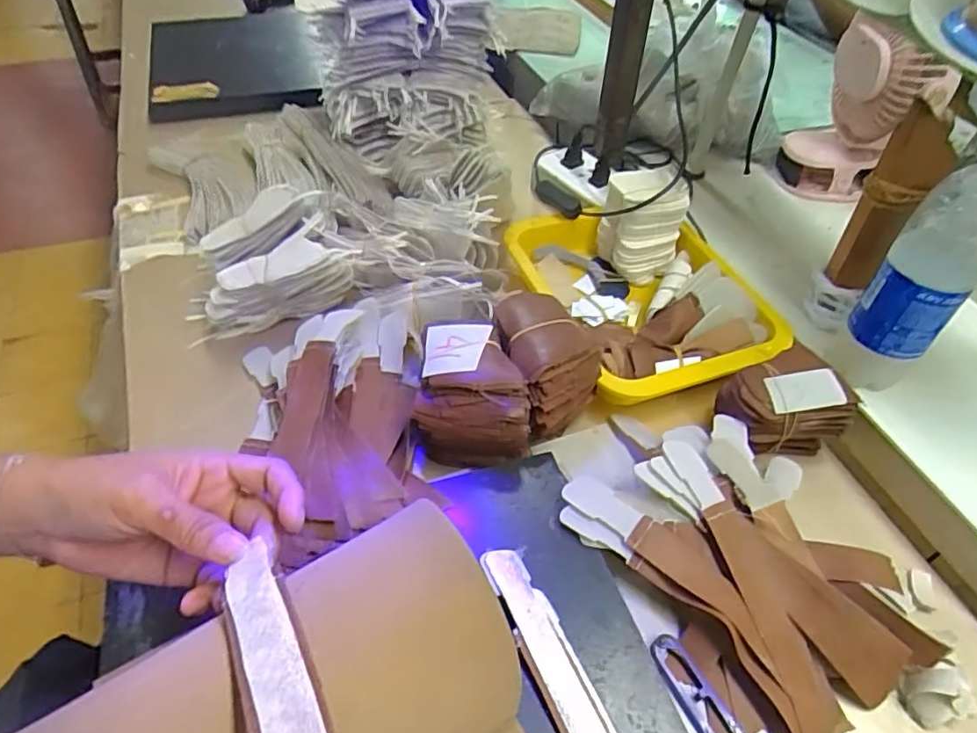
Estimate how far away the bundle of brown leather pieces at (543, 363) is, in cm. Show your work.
Endpoints: (516, 292), (562, 433)
Real size ≈ 12.0 cm
Size in pixels = √((562 - 516)² + (433 - 292)²) = 148 px
Focal length ≈ 600 px
Distance = focal length · real size / size in pixels = 600 · 12.0 / 148 = 48.6 cm
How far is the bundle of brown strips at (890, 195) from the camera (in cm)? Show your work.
Endpoints: (944, 117), (837, 287)
Real size ≈ 15.8 cm
Size in pixels = √((944 - 837)² + (287 - 117)²) = 201 px
Distance = focal length · real size / size in pixels = 600 · 15.8 / 201 = 47.2 cm
